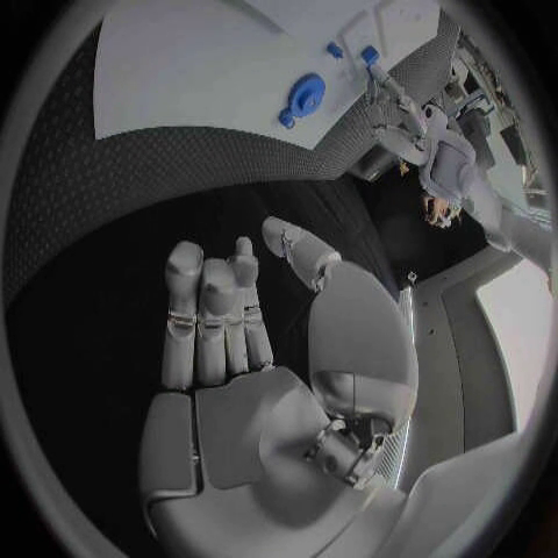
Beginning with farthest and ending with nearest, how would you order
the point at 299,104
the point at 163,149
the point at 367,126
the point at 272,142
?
the point at 367,126
the point at 272,142
the point at 299,104
the point at 163,149

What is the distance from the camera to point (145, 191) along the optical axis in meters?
0.152

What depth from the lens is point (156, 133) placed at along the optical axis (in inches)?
4.15

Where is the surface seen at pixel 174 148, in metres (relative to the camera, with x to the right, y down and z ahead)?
(-0.117, -0.123, 0.138)

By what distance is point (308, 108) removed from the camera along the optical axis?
0.174 meters

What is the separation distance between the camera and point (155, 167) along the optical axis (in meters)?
0.138

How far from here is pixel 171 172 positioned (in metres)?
0.163

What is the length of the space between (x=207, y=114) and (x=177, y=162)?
6.4 centimetres

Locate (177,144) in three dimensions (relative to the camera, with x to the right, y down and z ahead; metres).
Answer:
(-0.113, -0.125, 0.136)

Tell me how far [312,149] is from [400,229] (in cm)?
280.1

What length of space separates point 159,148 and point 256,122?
0.429 ft

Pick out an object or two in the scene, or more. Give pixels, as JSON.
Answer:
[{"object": "blue disc", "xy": [306, 94]}]

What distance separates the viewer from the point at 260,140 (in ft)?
0.720

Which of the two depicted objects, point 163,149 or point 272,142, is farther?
point 272,142

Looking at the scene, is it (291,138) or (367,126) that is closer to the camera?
(291,138)

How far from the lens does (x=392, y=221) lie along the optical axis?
2.234 meters

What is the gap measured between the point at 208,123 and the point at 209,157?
5.2 centimetres

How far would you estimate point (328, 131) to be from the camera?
296mm
